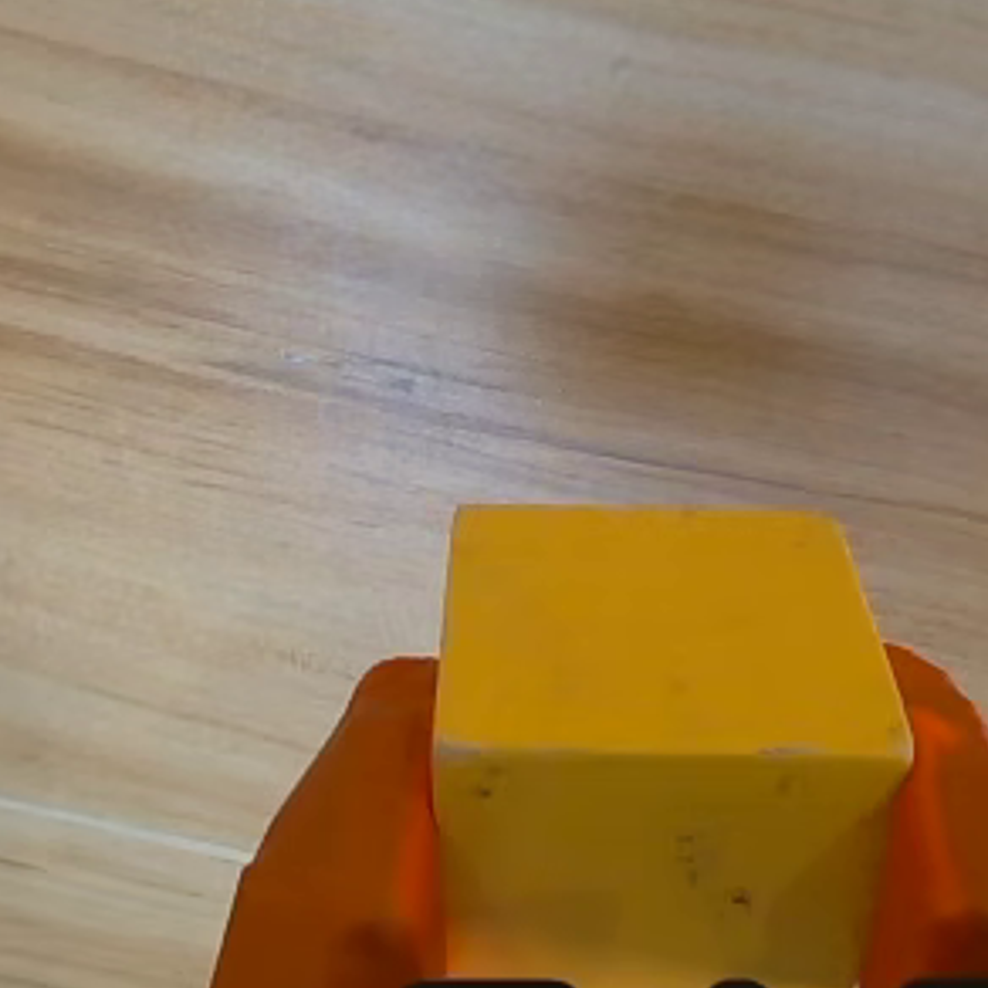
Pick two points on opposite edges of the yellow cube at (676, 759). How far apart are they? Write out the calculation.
Actual span ≈ 4.0 cm
Edge pixels: (434, 759), (911, 759)
Span in pixels = 911 - 434 = 477 px
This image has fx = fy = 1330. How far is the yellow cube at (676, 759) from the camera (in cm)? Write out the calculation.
Distance from the camera = focal length · actual span / span in pixels = 1330 · 4.0 / 477 = 11.2 cm
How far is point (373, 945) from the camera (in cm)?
10.1
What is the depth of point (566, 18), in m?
0.196
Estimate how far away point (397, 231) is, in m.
0.210
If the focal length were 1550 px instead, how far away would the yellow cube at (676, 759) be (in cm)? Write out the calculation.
Distance from the camera = focal length · actual span / span in pixels = 1550 · 4.0 / 477 = 13.0 cm
